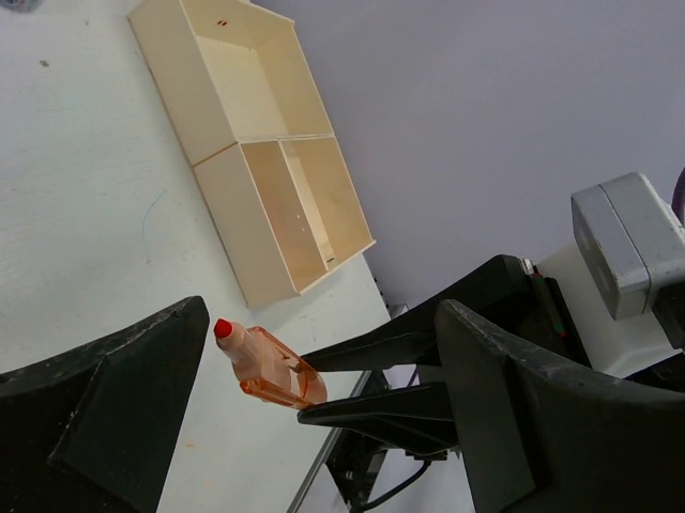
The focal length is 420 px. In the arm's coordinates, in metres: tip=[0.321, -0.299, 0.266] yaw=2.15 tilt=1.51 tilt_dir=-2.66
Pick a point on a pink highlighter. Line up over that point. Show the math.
Pink highlighter: at (272, 374)
Spot straight below the gripper: (251, 327)
Offset right in the image ≈ 0.017 m
Offset up in the image ≈ -0.015 m
Image right, in the arm's axes = (cos(yaw), sin(yaw)) = (cos(2.15), sin(2.15)) = (-0.547, 0.837)
Image up, in the arm's axes = (-sin(yaw), cos(yaw)) = (-0.837, -0.547)
Move = offset right · image right + offset up · image up = 0.017 · (-0.547, 0.837) + (-0.015) · (-0.837, -0.547) = (0.003, 0.022) m
New position = tip + move = (0.321, -0.299) + (0.003, 0.022) = (0.324, -0.277) m
Distance to move = √(0.003² + 0.022²) = 0.022 m
Lined up before moving (within 0.02 m)? 0.022 ≥ 0.02, so no
